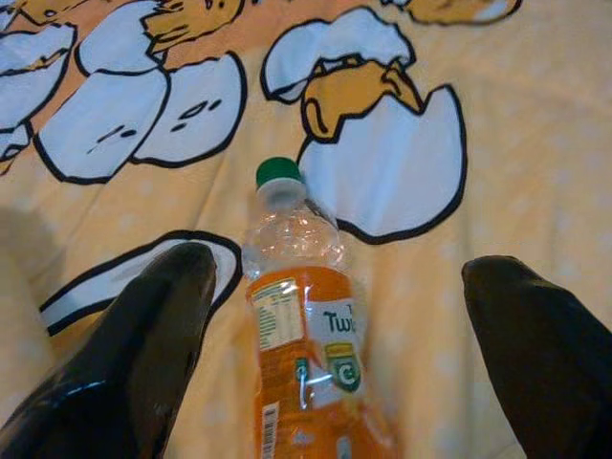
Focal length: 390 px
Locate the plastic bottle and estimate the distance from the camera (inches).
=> [311, 355], 6.5 inches
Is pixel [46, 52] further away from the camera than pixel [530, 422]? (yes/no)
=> yes
